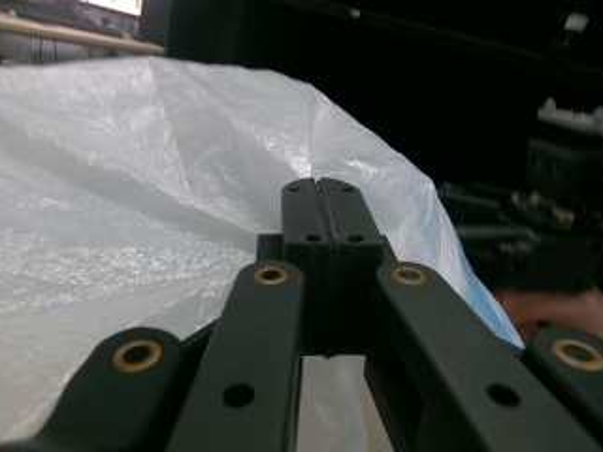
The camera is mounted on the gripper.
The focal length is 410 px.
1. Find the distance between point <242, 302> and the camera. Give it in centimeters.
7
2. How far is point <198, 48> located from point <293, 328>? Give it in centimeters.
175
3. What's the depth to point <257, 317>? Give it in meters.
0.07
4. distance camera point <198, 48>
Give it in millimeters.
1602
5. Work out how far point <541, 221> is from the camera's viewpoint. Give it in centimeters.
22
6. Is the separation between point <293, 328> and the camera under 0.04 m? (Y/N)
N
